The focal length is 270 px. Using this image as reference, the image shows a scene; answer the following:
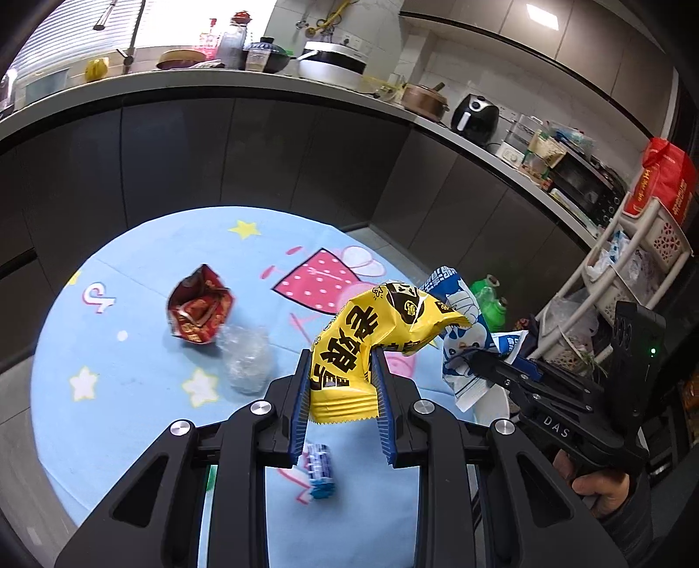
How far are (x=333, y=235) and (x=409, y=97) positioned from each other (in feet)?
4.38

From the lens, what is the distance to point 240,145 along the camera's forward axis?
71.8 centimetres

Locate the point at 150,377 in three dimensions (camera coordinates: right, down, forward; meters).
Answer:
(-0.185, 0.080, 0.202)

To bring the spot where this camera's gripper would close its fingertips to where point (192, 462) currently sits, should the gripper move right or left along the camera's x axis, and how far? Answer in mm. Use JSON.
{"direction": "left", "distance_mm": 42}

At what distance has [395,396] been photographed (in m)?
0.08

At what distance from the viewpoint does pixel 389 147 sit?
1.26 meters

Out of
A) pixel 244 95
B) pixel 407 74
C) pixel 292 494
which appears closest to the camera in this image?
pixel 292 494

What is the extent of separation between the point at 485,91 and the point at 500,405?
192.1cm

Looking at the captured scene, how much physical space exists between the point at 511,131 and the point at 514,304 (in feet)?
3.24

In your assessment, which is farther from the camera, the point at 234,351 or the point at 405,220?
the point at 405,220

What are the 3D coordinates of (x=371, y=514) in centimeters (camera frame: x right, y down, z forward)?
(2.5, 19.6, 17.9)

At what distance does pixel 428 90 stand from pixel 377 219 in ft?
2.91

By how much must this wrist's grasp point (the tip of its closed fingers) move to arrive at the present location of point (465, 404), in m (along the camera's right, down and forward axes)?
(0.105, 0.060, 0.070)

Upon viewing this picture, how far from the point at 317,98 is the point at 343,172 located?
430 millimetres

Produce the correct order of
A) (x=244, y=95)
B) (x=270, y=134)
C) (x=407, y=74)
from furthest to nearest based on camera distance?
(x=407, y=74), (x=270, y=134), (x=244, y=95)

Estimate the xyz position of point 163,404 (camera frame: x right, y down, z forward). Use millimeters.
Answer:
(-164, 101, 190)

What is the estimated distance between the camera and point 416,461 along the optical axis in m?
0.06

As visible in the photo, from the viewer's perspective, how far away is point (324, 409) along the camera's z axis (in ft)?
0.36

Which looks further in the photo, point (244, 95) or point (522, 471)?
point (244, 95)

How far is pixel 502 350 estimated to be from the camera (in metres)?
0.18

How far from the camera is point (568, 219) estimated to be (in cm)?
86.5

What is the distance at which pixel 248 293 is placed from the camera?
315mm

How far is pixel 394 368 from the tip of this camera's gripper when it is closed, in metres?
0.19

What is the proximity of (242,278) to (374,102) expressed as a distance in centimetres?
105.1

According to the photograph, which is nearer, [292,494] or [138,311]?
[292,494]

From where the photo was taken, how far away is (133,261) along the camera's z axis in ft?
0.92

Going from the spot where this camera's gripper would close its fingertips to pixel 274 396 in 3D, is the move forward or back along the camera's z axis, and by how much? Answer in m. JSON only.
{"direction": "back", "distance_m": 0.045}
